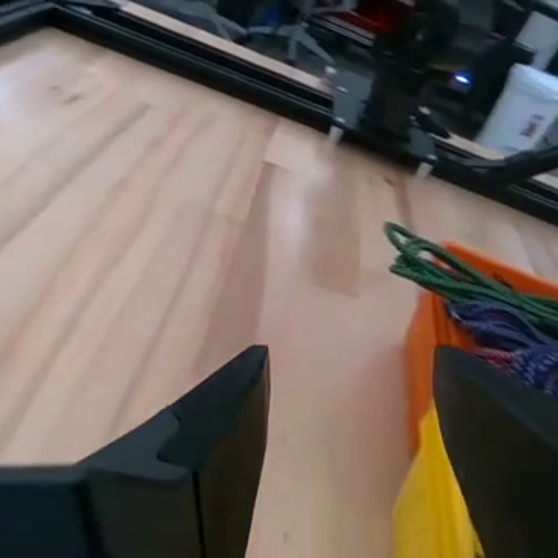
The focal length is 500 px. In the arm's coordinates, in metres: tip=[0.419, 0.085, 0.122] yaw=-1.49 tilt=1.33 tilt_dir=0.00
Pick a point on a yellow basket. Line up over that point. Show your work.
Yellow basket: at (434, 529)
Spot straight below the gripper: below the picture
Offset right in the picture ≈ 0.062 m
Offset up in the picture ≈ 0.015 m
Picture right, in the arm's axes = (cos(yaw), sin(yaw)) = (cos(-1.49), sin(-1.49)) = (0.081, -0.997)
Picture up, in the arm's axes = (-sin(yaw), cos(yaw)) = (0.997, 0.081)
Move = offset right × picture right + offset up × picture up = 0.062 × (0.081, -0.997) + 0.015 × (0.997, 0.081) = (0.020, -0.061) m
New position = tip + move = (0.419, 0.085) + (0.020, -0.061) = (0.439, 0.024) m
Distance to move = √(0.020² + (-0.061)²) = 0.064 m
Lined up to begin with (within 0.02 m)? 0.064 ≥ 0.02, so no
